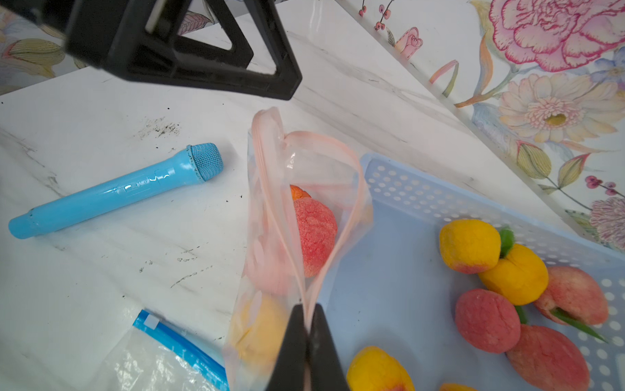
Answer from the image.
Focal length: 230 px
### What's the as-the-crow-flies distance from the point at column 389, row 139 to the point at column 405, row 71? Give it in cm. No need to be exact. Don't use digits.
Seventeen centimetres.

### How far is the point at column 405, row 71 from me, looking through this camera? Give it in cm. No need to be exact. Don't use digits.
Forty-six centimetres.

### Need depth of the point at column 567, row 255 from the camera. Give it in cm. No need to be exact. Don't use digits.
Twenty-nine centimetres.

